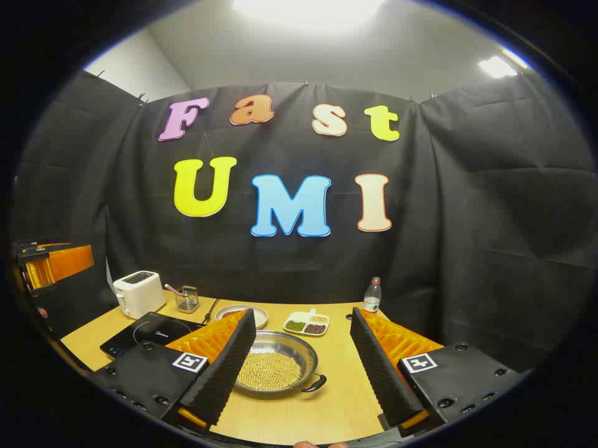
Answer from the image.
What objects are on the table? Toaster, black cooktop, wire holder, plate, divided dish, metal pan, bottle
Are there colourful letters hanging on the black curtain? Yes, colourful letters are hanging on the black curtain.
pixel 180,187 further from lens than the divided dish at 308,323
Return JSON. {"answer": true}
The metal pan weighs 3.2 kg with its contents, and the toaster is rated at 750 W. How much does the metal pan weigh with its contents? The metal pan weighs 3.2 kg with its contents.
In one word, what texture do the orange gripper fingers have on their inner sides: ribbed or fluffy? Ribbed
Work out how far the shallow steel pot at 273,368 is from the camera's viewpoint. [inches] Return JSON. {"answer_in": 15.4}
